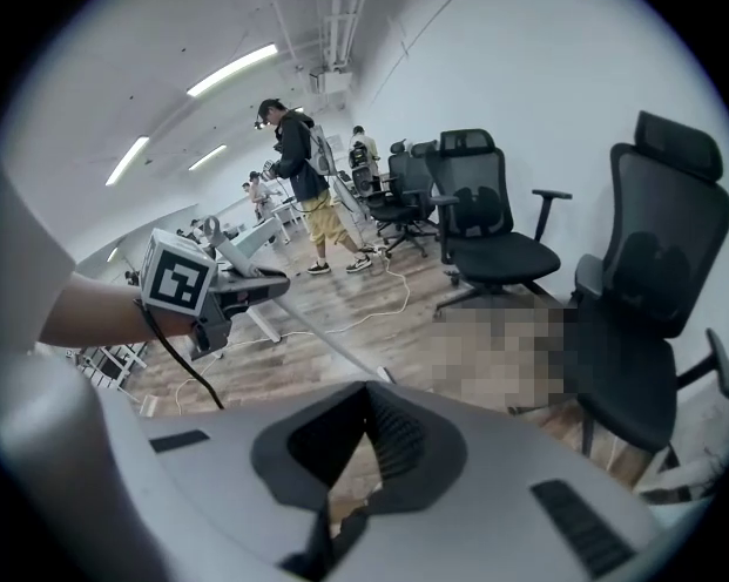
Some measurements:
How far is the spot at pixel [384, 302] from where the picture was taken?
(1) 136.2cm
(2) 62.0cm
1

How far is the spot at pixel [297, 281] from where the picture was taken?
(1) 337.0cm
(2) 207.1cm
2

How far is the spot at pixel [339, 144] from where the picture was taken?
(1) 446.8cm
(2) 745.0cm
1

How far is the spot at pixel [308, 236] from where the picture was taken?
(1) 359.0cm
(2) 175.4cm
1

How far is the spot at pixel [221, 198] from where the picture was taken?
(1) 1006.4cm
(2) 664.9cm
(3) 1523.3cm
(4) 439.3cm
4

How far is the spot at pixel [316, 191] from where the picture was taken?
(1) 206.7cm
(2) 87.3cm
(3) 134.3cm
3

